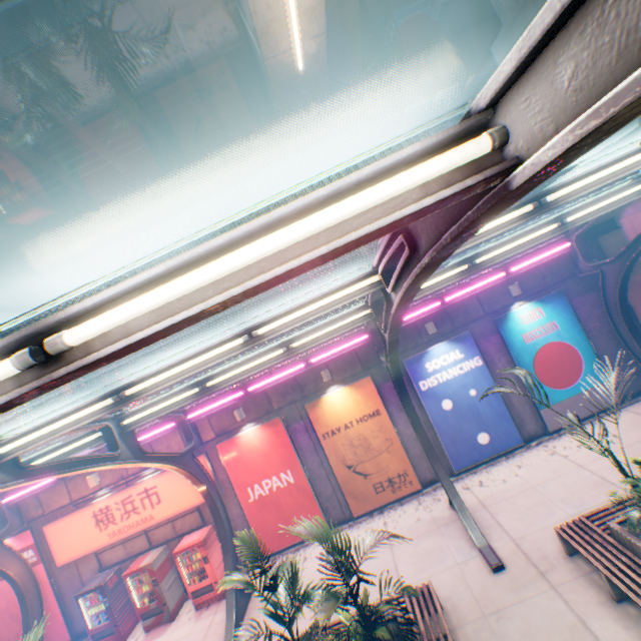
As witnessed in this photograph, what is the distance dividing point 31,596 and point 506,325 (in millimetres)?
18744

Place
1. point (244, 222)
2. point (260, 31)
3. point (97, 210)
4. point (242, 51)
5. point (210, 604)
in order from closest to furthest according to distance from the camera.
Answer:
point (260, 31) → point (242, 51) → point (210, 604) → point (97, 210) → point (244, 222)

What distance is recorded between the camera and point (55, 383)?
1497 millimetres

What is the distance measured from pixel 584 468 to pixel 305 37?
13115mm

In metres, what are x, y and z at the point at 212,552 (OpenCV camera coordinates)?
(-3.70, 7.96, 11.00)

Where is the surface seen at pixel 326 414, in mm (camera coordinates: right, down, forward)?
(200, 3401, 11641)

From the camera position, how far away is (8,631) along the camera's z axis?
11.9m

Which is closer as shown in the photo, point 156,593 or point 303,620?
point 303,620

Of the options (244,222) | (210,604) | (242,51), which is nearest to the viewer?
(242,51)

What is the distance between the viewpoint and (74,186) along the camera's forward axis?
11508mm

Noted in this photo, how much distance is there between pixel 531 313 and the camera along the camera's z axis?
37.4ft

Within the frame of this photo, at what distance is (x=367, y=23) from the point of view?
10805 millimetres

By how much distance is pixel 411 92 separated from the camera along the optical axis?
41.5 feet

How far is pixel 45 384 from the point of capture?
143 centimetres

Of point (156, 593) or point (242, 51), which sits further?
point (156, 593)

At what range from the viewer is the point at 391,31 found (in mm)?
11070

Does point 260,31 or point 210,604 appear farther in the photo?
point 210,604

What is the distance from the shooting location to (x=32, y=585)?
11.0 m

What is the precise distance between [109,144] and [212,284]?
13.1 metres

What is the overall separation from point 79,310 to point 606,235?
1481cm

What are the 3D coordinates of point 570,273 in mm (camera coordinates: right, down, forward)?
(8948, -1668, 11477)

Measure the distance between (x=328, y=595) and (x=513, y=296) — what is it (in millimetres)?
10696

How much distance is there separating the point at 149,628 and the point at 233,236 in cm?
1516
